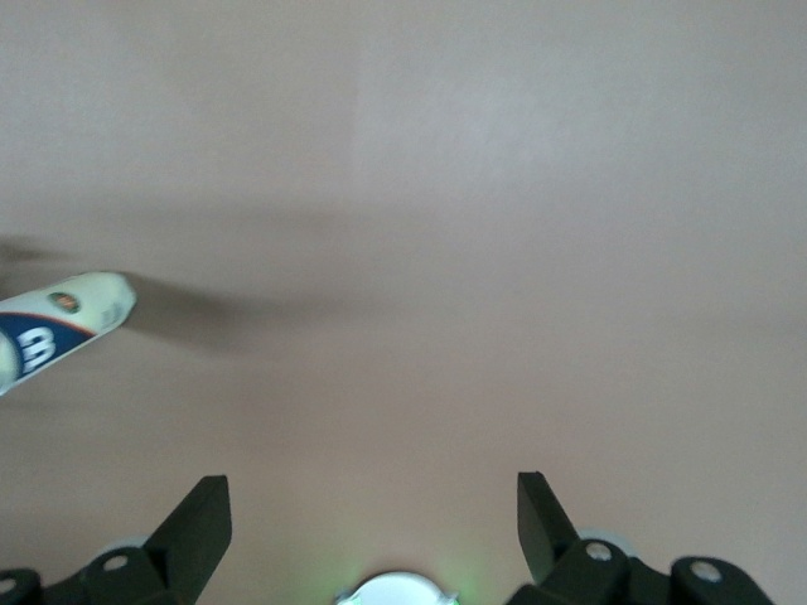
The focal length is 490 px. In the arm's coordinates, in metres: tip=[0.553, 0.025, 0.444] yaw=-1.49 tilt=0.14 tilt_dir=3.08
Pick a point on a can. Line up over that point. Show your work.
Can: at (58, 328)
Spot straight below the gripper: (400, 260)
Offset right in the picture ≈ -0.329 m
Offset up in the picture ≈ -0.036 m
Picture right, in the arm's axes = (cos(yaw), sin(yaw)) = (cos(-1.49), sin(-1.49)) = (0.081, -0.997)
Picture up, in the arm's axes = (-sin(yaw), cos(yaw)) = (0.997, 0.081)
Move = offset right · picture right + offset up · picture up = -0.329 · (0.081, -0.997) + (-0.036) · (0.997, 0.081) = (-0.063, 0.325) m
New position = tip + move = (0.553, 0.025) + (-0.063, 0.325) = (0.490, 0.350) m
Length of the move = √((-0.063)² + 0.325²) = 0.331 m
Lined up already (within 0.02 m)? 0.331 ≥ 0.02, so no
